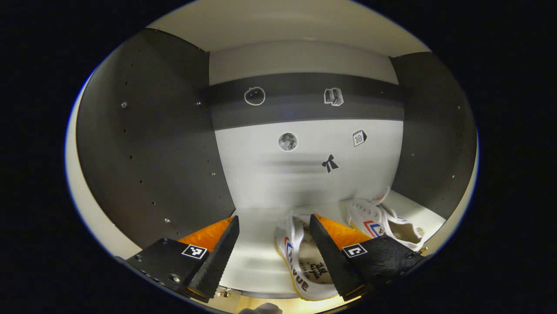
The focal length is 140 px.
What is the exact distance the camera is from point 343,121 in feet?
0.88

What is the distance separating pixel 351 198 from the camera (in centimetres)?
33.8

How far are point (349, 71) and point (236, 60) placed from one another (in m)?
0.25

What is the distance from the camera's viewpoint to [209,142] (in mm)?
251

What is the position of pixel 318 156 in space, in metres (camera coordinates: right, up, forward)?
(0.087, 0.008, 0.294)

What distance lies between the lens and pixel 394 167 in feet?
1.01

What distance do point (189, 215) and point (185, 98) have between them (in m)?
0.21

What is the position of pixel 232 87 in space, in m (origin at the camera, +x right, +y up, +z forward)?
(-0.094, 0.170, 0.239)

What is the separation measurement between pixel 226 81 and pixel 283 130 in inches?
6.85

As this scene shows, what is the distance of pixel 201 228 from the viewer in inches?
7.30

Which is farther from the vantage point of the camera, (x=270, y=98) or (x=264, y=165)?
(x=264, y=165)

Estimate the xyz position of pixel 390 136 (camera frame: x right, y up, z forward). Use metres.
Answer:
(0.300, 0.071, 0.278)

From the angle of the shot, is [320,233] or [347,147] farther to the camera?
[347,147]

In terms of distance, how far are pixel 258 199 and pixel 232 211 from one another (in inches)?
3.13

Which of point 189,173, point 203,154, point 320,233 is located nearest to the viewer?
point 320,233

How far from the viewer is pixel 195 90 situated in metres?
0.19

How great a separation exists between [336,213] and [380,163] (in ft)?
0.63

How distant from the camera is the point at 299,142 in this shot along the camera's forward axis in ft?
0.93

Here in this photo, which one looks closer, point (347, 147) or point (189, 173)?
point (189, 173)

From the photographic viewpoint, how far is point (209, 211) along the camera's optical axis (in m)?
0.22

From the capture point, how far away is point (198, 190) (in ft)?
0.67

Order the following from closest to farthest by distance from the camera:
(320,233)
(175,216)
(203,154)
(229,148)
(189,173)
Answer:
1. (320,233)
2. (175,216)
3. (189,173)
4. (203,154)
5. (229,148)

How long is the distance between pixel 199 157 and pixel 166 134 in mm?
90
